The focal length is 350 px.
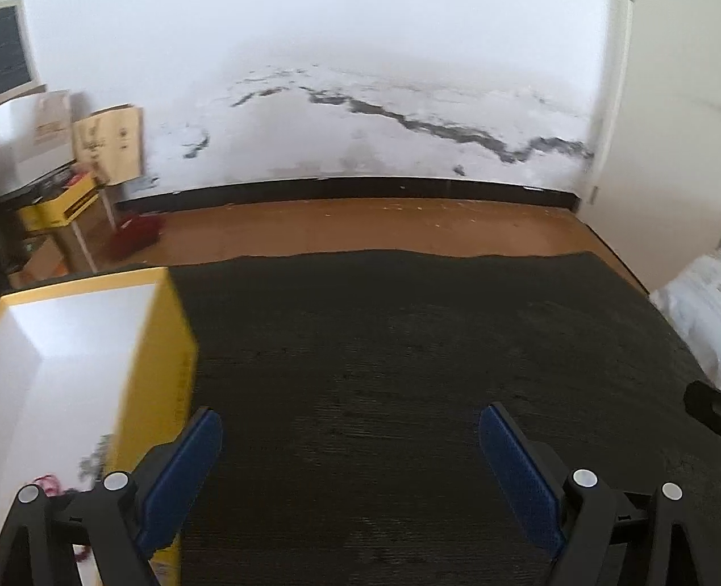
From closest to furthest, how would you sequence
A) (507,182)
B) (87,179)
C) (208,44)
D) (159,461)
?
(159,461) < (87,179) < (208,44) < (507,182)

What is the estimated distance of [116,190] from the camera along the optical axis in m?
1.39

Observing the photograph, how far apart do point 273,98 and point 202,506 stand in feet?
4.83

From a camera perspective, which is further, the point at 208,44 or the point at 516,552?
the point at 208,44

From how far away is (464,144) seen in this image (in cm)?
149.4

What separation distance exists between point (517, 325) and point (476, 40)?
142.6 cm

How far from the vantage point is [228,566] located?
184mm

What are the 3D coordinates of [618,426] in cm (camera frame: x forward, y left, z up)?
(27.8, -28.0, -13.7)

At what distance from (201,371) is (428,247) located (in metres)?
1.13

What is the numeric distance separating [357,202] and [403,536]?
1.50 m

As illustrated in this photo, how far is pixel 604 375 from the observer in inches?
13.06

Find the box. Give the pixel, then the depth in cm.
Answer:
(163, 377), 24.3 cm

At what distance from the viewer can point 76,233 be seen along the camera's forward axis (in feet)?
3.25

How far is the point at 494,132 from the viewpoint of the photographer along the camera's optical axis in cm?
146.1

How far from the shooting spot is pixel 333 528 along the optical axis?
0.22 m

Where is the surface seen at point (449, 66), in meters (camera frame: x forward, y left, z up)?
(1.254, -0.392, 0.990)

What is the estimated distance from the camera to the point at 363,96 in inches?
52.08

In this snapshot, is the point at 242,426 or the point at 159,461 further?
the point at 242,426
